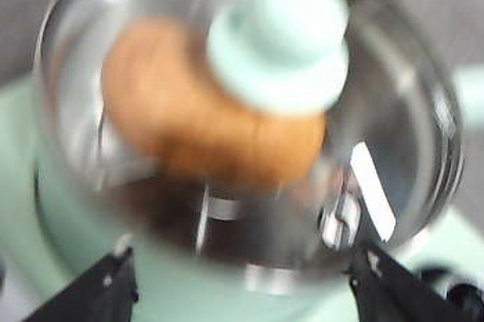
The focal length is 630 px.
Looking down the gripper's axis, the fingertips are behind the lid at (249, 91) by 8.4 centimeters.
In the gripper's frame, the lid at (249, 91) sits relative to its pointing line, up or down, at 0.7 centimeters up.
